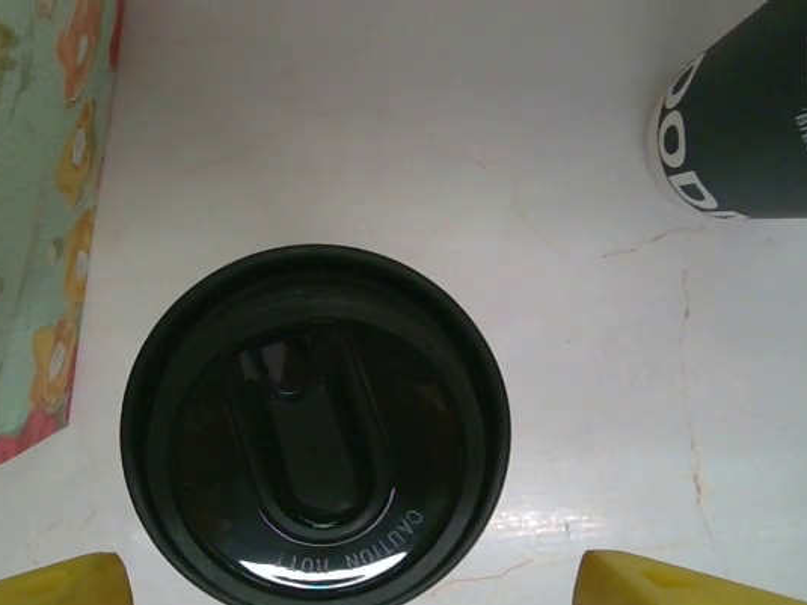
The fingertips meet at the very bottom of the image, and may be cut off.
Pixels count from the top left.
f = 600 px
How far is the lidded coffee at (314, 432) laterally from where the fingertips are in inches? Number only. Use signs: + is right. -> -0.3
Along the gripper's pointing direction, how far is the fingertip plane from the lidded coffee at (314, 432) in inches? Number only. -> 1.3
